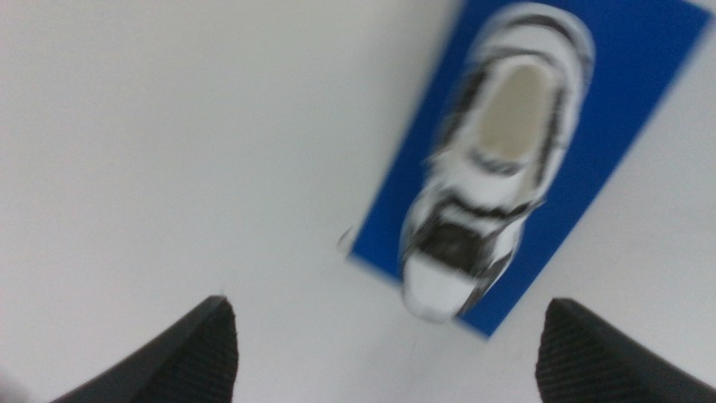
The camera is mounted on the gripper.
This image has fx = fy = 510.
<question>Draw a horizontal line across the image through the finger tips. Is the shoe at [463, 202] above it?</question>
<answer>yes</answer>
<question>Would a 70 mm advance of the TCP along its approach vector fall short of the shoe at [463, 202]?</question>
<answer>yes</answer>
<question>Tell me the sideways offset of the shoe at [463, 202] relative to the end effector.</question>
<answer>1.7 in to the right</answer>
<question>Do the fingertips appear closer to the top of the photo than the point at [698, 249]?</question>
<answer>no</answer>
